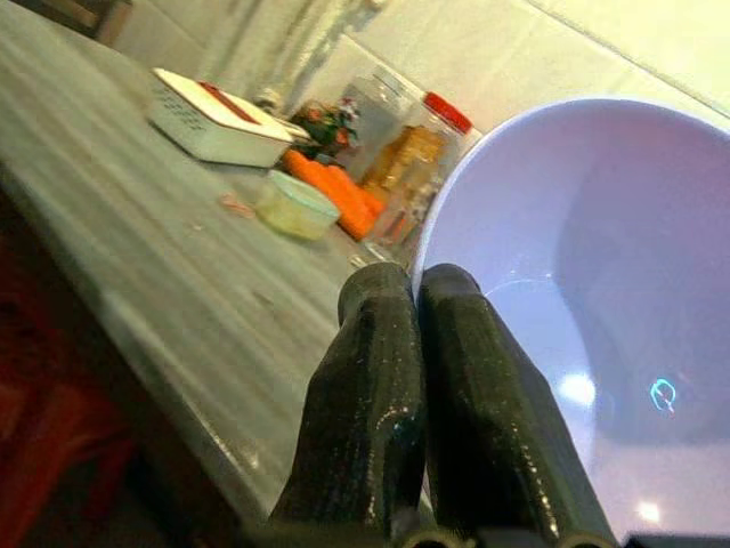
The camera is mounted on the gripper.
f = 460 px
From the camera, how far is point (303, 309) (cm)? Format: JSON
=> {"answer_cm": 40.1}
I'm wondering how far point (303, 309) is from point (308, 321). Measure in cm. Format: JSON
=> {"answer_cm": 1.6}
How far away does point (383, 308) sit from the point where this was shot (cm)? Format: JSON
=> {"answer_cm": 7.2}
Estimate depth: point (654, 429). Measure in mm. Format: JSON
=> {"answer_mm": 140}
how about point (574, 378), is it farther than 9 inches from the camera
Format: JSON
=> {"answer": false}
